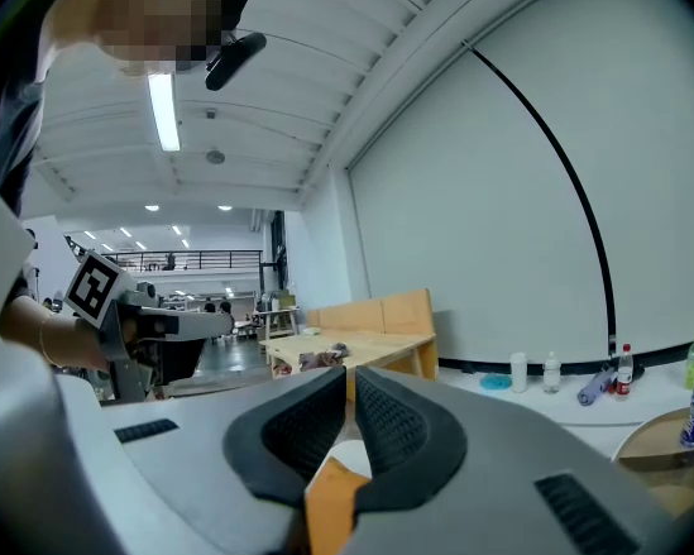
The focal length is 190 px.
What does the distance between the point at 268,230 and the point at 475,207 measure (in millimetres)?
6371

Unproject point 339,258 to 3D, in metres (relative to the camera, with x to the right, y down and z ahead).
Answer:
(-0.081, -0.201, 1.997)

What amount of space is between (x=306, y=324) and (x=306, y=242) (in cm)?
129.2

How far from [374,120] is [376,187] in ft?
2.214

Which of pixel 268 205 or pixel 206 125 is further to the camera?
pixel 268 205

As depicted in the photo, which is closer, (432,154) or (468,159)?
(468,159)

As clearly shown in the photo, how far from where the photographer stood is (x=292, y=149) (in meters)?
2.049

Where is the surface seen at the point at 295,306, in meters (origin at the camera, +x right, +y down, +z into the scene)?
(-0.821, 0.464, 2.938)

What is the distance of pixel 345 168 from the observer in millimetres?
2152

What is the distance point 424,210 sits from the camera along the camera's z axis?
1.306 metres

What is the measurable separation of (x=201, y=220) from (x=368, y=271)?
5.708m

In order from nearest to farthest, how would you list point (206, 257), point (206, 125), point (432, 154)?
point (432, 154), point (206, 125), point (206, 257)

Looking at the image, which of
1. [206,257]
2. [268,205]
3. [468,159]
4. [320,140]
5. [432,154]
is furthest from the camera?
[206,257]

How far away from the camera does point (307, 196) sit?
2804 millimetres

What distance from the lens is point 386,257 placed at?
5.602 feet

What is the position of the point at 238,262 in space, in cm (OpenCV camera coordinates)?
(-356.5, -48.1, 572.0)

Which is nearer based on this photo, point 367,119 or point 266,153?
point 367,119

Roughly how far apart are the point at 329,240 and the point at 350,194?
1.990 ft

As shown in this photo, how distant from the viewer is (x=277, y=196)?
111.99 inches

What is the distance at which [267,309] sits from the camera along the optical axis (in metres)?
2.678

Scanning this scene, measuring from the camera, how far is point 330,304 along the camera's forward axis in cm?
223.1

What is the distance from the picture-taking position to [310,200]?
8.840 feet

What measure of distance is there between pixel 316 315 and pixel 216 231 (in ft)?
17.313
